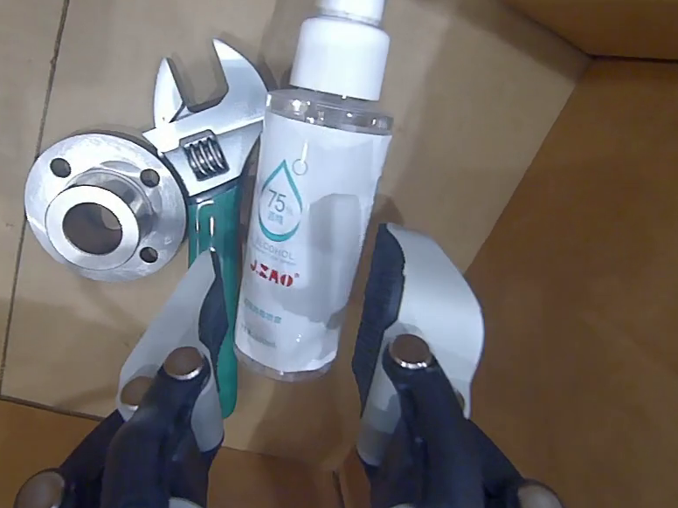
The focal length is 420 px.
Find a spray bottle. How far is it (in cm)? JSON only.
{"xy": [309, 202], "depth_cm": 12.2}
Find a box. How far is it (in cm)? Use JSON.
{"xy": [676, 209], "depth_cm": 10.7}
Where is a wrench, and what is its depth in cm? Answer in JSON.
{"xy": [199, 154], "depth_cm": 14.6}
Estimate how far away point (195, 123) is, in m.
0.141
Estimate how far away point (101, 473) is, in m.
0.076
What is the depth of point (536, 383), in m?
0.136
